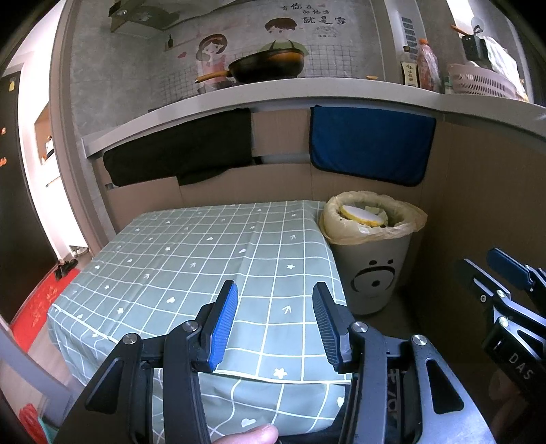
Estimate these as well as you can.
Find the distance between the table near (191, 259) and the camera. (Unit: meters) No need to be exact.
The depth is 0.41 m.
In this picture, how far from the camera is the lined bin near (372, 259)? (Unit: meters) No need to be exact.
I'd estimate 0.42 m.
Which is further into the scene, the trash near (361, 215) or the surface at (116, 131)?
The surface at (116, 131) is the more distant one.
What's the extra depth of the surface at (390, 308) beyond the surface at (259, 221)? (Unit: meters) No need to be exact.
Roughly 0.16 m farther from the camera.
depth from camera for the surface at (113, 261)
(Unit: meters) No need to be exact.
It's roughly 0.43 m from the lens.
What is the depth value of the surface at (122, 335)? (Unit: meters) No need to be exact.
It's about 0.24 m away.
